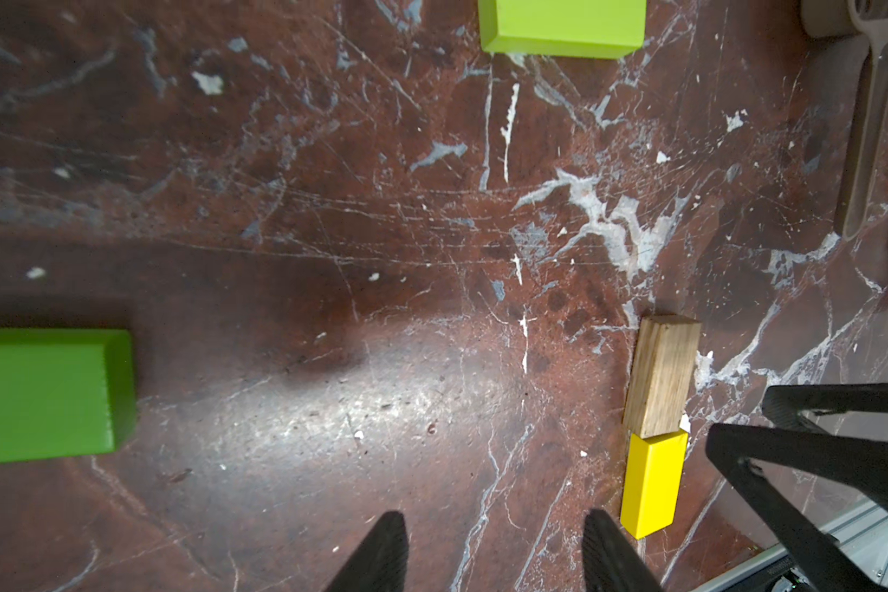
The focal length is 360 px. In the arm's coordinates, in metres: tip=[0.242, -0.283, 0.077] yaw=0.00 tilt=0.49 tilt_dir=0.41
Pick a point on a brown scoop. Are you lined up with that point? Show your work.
Brown scoop: at (871, 124)
Spot straight below the gripper: (425, 410)
Gap right in the image ≈ 0.247 m
Gap up in the image ≈ 0.117 m
Image right, in the arm's axes = (cos(yaw), sin(yaw)) = (cos(0.00), sin(0.00)) = (1.000, 0.000)
Image up, in the arm's axes = (-sin(yaw), cos(yaw)) = (0.000, 1.000)
Move = gap right · image right + gap up · image up = 0.247 · (1.000, 0.000) + 0.117 · (0.000, 1.000) = (0.247, 0.117) m
Goal = tip + move = (0.242, -0.283) + (0.247, 0.117) = (0.489, -0.166) m
Distance to move = √(0.247² + 0.117²) = 0.273 m
Lined up (within 0.02 m)? 0.273 ≥ 0.02, so no
